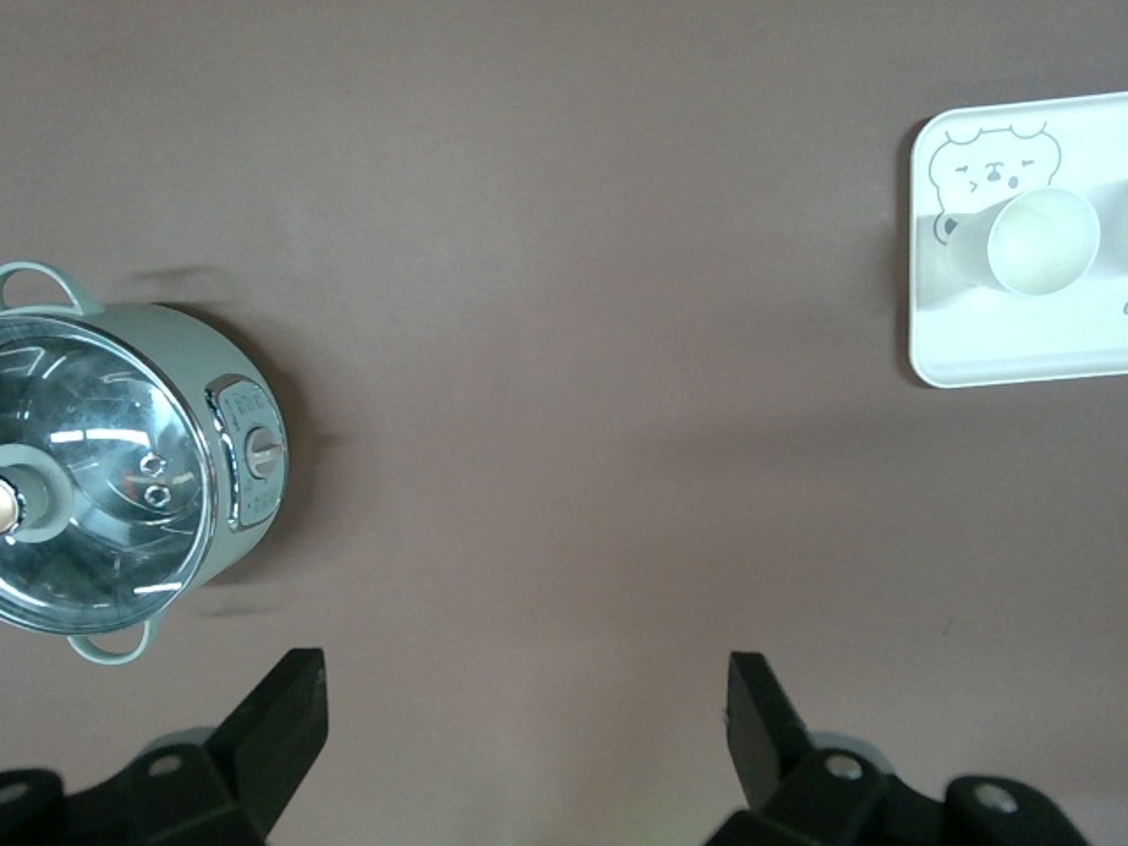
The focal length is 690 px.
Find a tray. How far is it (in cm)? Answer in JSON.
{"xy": [986, 353], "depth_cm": 57.9}
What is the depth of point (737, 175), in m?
0.559
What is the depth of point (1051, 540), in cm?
61.6
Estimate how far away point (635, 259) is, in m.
0.575
